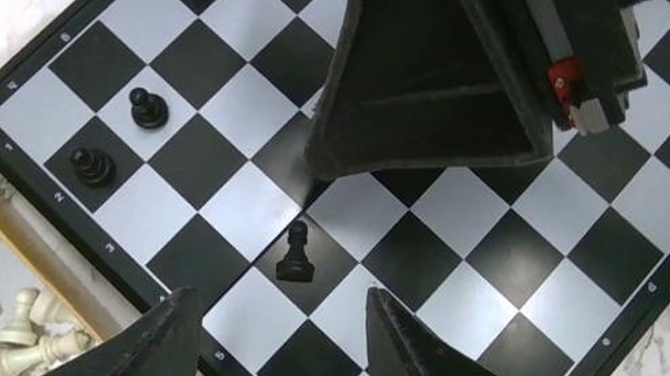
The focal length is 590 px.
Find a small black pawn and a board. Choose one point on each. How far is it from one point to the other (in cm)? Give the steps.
Small black pawn: at (294, 268), depth ≈ 25.0 cm
Board: at (540, 254), depth ≈ 25.4 cm
Gap across the image ≈ 10.6 cm
Depth gap = 25.4 - 25.0 = 0.4 cm
Straight-line distance = sqrt(gap across the image^2 + depth gap^2) = sqrt(10.6^2 + 0.4^2) = 10.6 cm
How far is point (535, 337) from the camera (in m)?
0.249
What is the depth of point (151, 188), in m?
0.254
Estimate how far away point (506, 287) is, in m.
0.252
